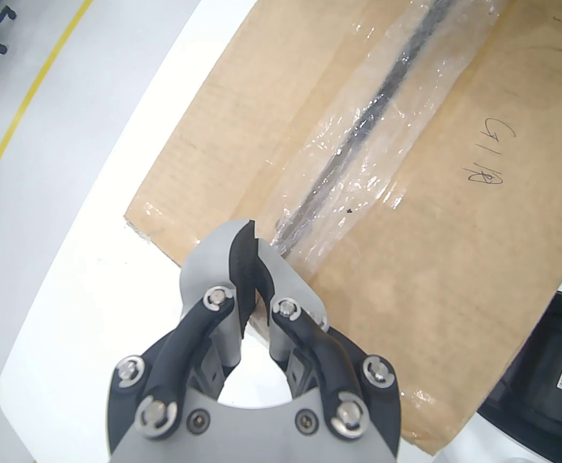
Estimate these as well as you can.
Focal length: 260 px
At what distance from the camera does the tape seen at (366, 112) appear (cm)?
15.1
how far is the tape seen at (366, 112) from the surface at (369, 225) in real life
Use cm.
6.6
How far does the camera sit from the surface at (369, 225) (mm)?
139
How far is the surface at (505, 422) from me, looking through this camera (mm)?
467
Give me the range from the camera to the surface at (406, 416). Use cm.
12.1
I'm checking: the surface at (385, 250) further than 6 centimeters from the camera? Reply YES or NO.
YES
